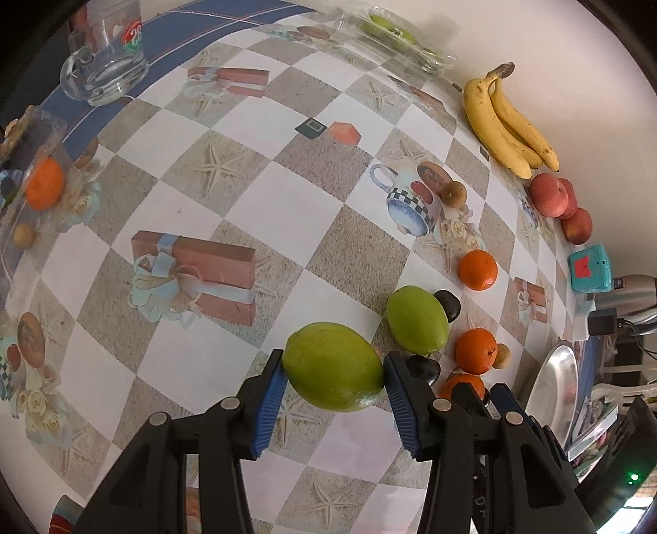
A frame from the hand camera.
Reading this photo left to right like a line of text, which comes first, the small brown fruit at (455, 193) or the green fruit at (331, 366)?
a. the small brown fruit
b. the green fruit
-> b
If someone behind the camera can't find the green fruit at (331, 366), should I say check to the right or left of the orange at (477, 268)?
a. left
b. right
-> a
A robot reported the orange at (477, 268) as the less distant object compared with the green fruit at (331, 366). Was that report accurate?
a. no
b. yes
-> a
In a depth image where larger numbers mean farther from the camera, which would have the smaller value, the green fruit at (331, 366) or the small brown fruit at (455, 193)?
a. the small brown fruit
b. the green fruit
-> b
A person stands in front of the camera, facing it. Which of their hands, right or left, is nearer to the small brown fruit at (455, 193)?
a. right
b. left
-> b
